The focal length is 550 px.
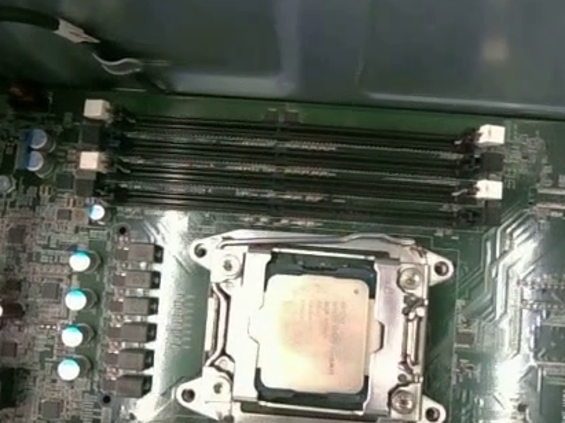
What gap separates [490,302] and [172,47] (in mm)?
151

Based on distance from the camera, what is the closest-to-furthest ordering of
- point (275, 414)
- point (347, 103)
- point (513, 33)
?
point (513, 33) → point (275, 414) → point (347, 103)

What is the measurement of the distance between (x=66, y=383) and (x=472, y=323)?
0.159m

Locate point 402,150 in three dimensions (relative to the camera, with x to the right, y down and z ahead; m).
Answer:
(0.047, -0.024, 0.216)

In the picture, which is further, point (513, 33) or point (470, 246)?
point (470, 246)

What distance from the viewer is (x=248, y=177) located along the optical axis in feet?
0.709

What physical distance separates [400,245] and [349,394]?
0.196 ft

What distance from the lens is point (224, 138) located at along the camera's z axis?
0.723ft

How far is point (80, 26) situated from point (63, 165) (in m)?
0.061

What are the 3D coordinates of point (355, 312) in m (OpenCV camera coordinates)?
(0.027, 0.038, 0.201)

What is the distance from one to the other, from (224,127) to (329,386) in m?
0.108

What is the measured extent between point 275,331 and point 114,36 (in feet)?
0.388

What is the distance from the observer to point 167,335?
210 mm

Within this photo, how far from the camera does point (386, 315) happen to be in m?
0.201

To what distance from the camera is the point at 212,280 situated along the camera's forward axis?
0.684 feet

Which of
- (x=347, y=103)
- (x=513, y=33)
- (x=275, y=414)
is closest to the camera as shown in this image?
(x=513, y=33)

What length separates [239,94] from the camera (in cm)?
22.4

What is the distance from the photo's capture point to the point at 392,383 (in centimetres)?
19.7

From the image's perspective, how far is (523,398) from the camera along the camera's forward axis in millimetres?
201

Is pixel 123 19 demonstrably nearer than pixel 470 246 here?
Yes

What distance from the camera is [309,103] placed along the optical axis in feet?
0.726

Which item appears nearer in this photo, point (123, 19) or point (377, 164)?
point (123, 19)

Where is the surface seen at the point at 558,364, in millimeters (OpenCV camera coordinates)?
(106, 59, 202)
